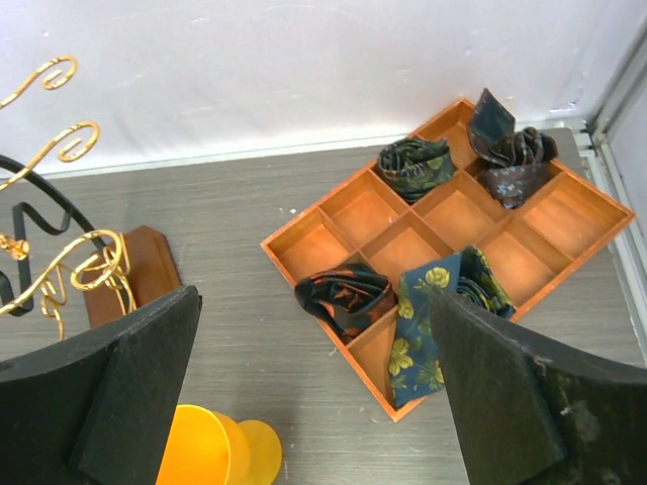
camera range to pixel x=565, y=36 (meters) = 0.461
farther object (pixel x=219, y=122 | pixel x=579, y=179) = pixel x=219, y=122
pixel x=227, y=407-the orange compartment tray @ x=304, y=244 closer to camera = pixel x=227, y=407
